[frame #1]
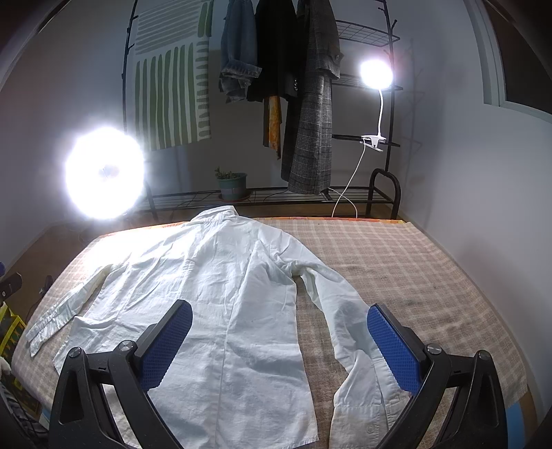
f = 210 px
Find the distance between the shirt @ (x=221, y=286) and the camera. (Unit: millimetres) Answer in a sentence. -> From where the picture was taken, the shirt @ (x=221, y=286) is about 375 mm away.
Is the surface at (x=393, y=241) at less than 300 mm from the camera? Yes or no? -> no
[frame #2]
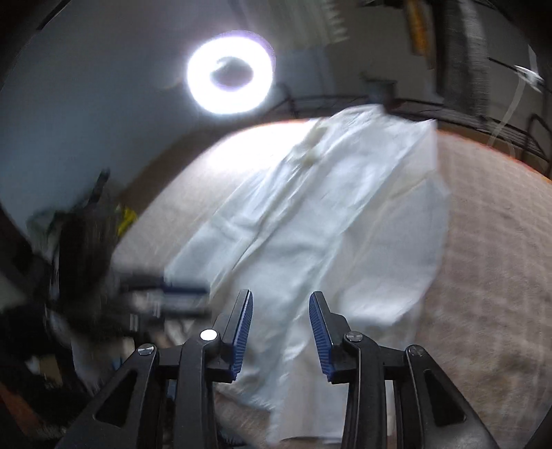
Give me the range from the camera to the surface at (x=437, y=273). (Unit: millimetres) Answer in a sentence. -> The camera sees the surface at (x=437, y=273) at a depth of 176 mm.
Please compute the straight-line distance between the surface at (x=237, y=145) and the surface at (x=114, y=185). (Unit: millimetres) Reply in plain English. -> Straight-line distance, the surface at (x=237, y=145) to the surface at (x=114, y=185): 2220 mm.
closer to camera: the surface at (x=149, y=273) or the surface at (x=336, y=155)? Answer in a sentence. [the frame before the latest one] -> In the depth comparison of the surface at (x=149, y=273) and the surface at (x=336, y=155), the closer one is the surface at (x=149, y=273).
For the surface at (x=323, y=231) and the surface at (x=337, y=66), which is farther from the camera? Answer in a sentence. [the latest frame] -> Between the surface at (x=323, y=231) and the surface at (x=337, y=66), the greater distance from the camera belongs to the surface at (x=337, y=66).
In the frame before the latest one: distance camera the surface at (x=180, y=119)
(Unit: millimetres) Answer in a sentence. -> The surface at (x=180, y=119) has a depth from the camera of 789 mm.
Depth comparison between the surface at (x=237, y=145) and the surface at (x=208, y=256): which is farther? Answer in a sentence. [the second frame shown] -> Checking the surface at (x=237, y=145) against the surface at (x=208, y=256), the farther from the camera turns out to be the surface at (x=237, y=145).
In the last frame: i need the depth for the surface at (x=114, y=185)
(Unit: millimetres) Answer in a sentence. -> The picture puts the surface at (x=114, y=185) at a depth of 1877 mm.
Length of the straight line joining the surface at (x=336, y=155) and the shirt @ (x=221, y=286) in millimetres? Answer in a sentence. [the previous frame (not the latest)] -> Measured in 3D, the distance from the surface at (x=336, y=155) to the shirt @ (x=221, y=286) is 1342 mm.
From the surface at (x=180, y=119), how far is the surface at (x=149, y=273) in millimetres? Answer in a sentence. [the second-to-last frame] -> The 3D distance between the surface at (x=180, y=119) and the surface at (x=149, y=273) comes to 748 mm.
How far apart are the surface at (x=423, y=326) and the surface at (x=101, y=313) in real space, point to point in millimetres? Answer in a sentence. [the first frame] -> As the crow flies, the surface at (x=423, y=326) to the surface at (x=101, y=313) is 604 mm.
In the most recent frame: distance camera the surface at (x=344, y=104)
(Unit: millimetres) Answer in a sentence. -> From where the picture was taken, the surface at (x=344, y=104) is about 817 mm away.
